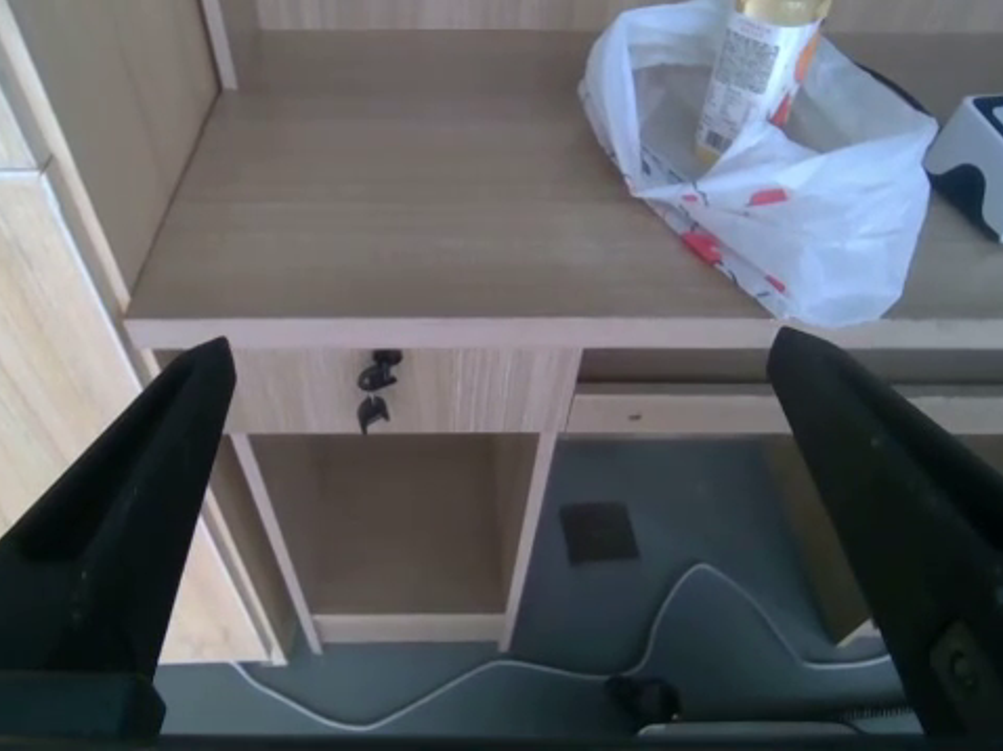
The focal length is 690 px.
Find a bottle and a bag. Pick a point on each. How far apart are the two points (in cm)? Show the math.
Bottle: pixel (766, 51), depth ≈ 51.4 cm
Bag: pixel (800, 217), depth ≈ 44.1 cm
Difference across the image ≈ 14.4 cm
Depth difference = 51.4 - 44.1 = 7.3 cm
Straight-line distance = √(difference across the image² + depth difference²) = √(14.4² + 7.3²) = 16.1 cm
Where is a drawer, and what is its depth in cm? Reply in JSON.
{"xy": [464, 391], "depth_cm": 54.5}
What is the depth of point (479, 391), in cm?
54.5
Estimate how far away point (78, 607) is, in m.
0.076
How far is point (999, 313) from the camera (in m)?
0.486
